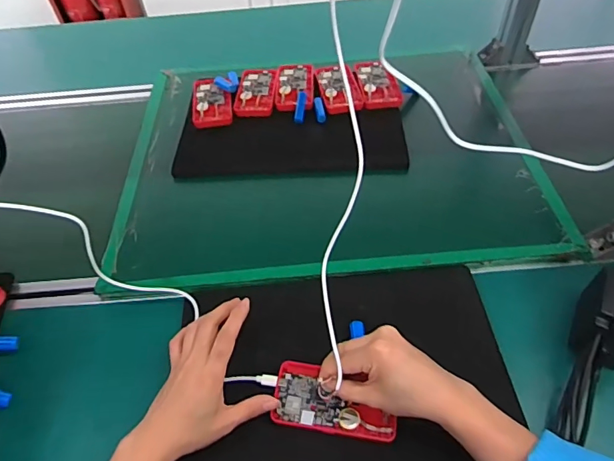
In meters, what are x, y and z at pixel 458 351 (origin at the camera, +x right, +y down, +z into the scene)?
(0.163, 0.130, 0.492)

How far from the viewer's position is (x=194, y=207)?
65.6 cm

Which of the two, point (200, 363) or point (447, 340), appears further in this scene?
point (447, 340)

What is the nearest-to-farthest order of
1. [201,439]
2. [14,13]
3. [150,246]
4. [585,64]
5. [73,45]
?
[201,439] → [150,246] → [585,64] → [73,45] → [14,13]

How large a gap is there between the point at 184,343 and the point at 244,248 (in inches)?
7.73

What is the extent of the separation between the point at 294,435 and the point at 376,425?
7.9 cm

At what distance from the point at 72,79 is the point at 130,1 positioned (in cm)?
97.0

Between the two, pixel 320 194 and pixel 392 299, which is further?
pixel 320 194

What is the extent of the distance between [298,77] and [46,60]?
83.1cm

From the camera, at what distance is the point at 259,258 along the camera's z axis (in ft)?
2.012

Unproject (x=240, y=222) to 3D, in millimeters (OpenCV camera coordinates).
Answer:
(-94, -12, 647)

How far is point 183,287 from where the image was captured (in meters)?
0.553

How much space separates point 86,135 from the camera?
830 millimetres

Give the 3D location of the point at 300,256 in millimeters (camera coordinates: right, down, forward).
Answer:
(-8, 35, 607)

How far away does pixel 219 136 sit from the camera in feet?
2.391

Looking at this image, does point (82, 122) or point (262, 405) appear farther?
point (82, 122)

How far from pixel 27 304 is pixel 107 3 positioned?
6.268ft

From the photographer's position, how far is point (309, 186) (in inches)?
26.34

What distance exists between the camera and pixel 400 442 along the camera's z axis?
1.406 feet

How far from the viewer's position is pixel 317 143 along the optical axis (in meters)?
0.707

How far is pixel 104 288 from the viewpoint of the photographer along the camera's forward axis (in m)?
0.559

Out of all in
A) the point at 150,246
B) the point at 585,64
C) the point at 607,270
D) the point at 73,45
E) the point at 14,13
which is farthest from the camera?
the point at 14,13

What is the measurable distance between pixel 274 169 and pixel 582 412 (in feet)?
1.584
